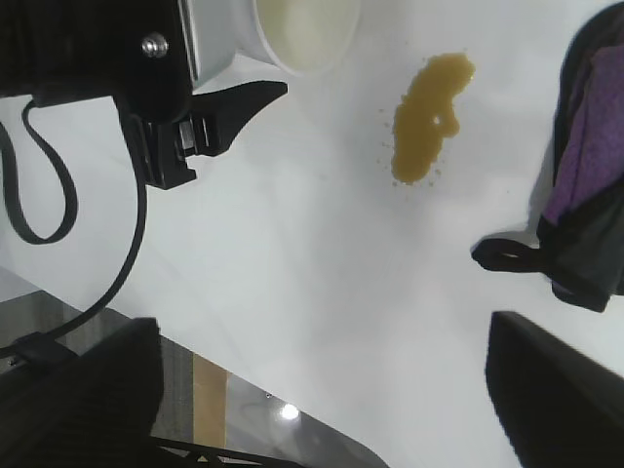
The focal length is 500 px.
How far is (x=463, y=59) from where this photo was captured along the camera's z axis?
0.898ft

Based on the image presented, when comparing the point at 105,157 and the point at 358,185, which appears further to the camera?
the point at 105,157

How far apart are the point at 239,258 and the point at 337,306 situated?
0.292 ft

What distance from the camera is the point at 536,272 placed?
0.26 m

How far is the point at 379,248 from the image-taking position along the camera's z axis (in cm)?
32.2

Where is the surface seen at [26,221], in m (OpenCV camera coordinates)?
(-0.303, -0.001, 0.530)

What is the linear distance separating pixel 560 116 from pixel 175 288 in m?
0.32

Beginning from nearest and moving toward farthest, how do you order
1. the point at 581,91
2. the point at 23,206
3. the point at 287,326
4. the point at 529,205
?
the point at 581,91, the point at 529,205, the point at 287,326, the point at 23,206

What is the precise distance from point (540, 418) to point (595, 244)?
0.16 meters

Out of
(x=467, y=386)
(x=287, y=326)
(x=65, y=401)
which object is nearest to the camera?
(x=65, y=401)

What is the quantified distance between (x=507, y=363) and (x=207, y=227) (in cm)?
31.6

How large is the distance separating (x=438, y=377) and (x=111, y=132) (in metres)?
0.33

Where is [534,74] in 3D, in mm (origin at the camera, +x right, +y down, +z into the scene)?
(112, -76, 257)

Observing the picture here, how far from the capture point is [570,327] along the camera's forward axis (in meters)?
0.27

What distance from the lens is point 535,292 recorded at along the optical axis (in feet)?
0.91

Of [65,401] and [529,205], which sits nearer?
[65,401]

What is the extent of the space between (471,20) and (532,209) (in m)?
0.11

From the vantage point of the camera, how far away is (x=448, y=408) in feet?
1.04

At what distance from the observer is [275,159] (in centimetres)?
35.1

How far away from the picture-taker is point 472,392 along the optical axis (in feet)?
1.01

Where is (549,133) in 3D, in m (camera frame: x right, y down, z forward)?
(0.120, -0.046, 0.259)

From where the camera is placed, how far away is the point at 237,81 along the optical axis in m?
0.36

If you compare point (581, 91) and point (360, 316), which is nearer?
point (581, 91)
